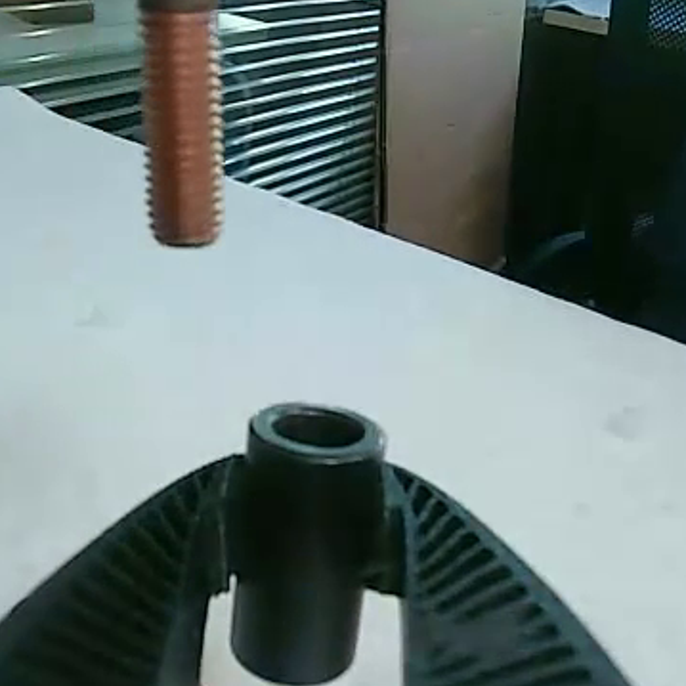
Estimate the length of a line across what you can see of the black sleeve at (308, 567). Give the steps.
Real size ≈ 4.2 cm
Edge pixels: (308, 406), (308, 685)
Size in pixels = 685 - 406 = 279 px
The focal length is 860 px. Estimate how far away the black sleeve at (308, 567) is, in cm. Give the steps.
Distance from the camera = focal length · real size / size in pixels = 860 · 4.2 / 279 = 12.9 cm
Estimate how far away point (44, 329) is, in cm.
41.9
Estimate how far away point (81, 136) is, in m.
0.67
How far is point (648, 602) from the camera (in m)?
0.30
